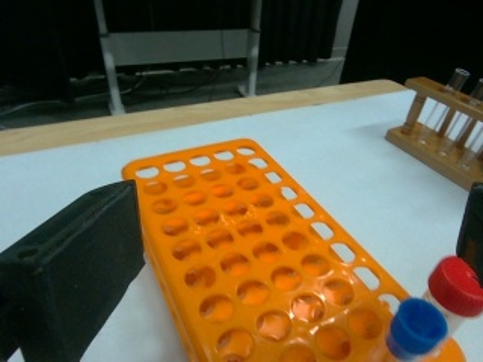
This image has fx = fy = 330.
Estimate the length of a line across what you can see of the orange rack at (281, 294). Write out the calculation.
Real size ~ 12.6 cm
Edge pixels: (161, 287), (345, 231)
Apparent size = sqrt((345 - 161)**2 + (287 - 231)**2) = 192 px
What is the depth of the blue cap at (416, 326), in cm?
10.8
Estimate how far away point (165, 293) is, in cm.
20.3
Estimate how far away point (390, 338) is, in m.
0.116
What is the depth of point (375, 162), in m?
0.404
